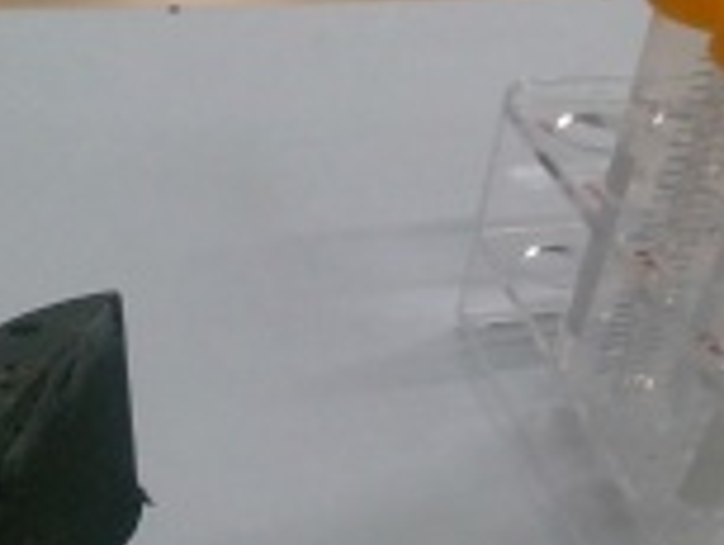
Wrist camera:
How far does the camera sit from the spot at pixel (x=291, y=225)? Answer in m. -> 0.314
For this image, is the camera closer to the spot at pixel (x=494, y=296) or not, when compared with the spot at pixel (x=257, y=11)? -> yes
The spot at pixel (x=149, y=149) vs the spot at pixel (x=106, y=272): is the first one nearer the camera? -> no
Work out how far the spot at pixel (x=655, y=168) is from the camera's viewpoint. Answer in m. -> 0.202
